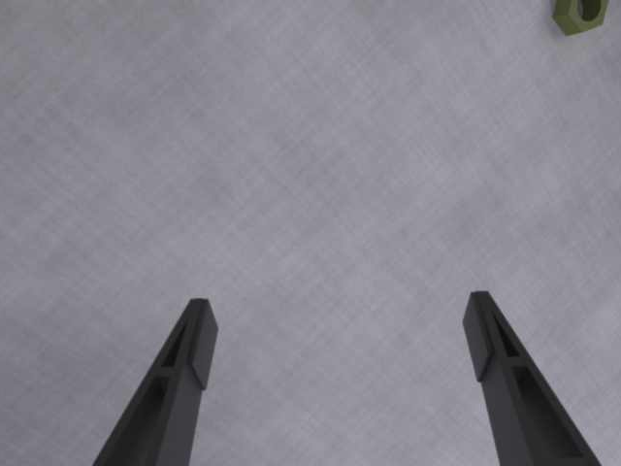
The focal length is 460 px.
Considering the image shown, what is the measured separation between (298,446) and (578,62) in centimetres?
18.6

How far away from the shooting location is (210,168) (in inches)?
5.97

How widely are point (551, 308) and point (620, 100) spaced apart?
0.092 meters

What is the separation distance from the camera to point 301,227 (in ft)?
0.535

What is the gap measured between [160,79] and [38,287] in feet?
0.243

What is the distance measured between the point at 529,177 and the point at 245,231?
0.114m

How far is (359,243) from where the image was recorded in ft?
0.555

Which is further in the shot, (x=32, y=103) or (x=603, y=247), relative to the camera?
(x=603, y=247)

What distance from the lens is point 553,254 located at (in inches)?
7.51

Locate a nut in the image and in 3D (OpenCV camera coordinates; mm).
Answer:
(571, 19), at (94, -77, 159)

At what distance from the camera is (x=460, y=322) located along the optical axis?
18.8 centimetres

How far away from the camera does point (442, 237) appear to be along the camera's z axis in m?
0.177

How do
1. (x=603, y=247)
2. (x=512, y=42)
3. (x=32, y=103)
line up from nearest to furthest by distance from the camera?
(x=32, y=103), (x=512, y=42), (x=603, y=247)

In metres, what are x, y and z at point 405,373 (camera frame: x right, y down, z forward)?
(0.039, 0.058, 0.187)

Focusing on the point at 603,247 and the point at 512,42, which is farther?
the point at 603,247

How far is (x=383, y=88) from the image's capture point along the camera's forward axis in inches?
6.22

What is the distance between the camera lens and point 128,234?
15.1 cm

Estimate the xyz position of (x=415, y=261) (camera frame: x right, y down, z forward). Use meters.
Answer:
(0.041, 0.011, 0.176)
